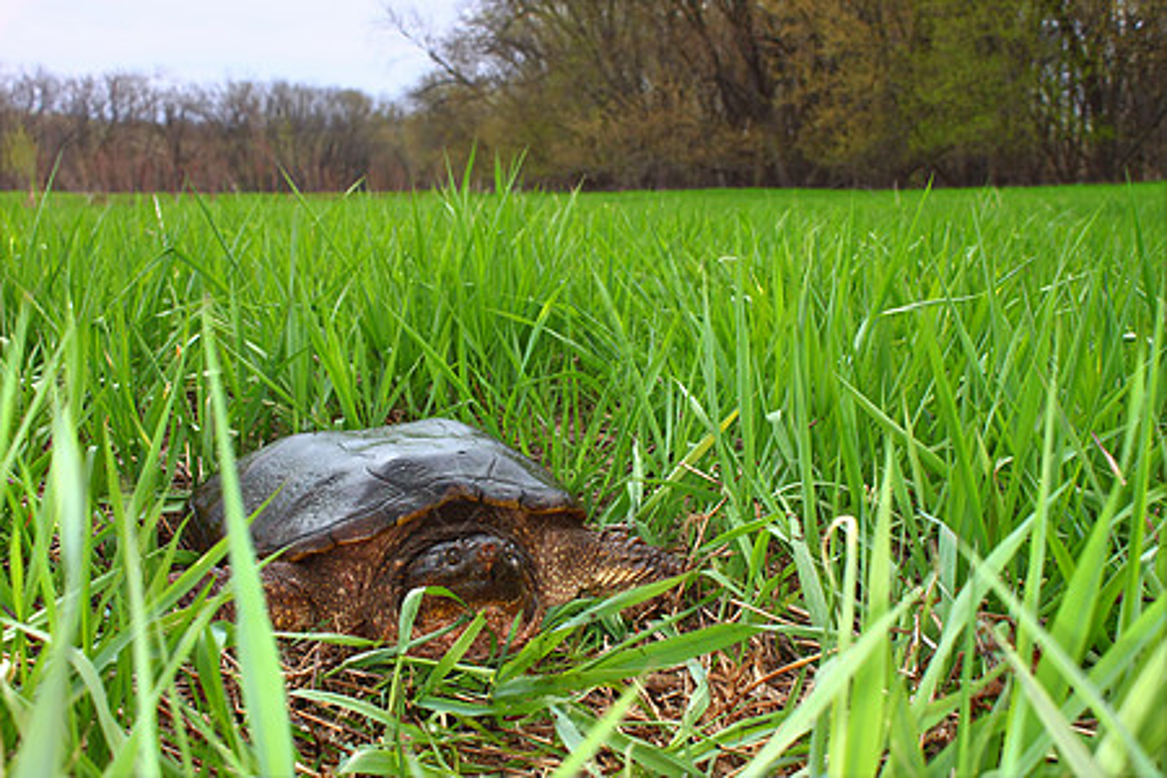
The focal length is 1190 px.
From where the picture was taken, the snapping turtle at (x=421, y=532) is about 87.6 cm away.
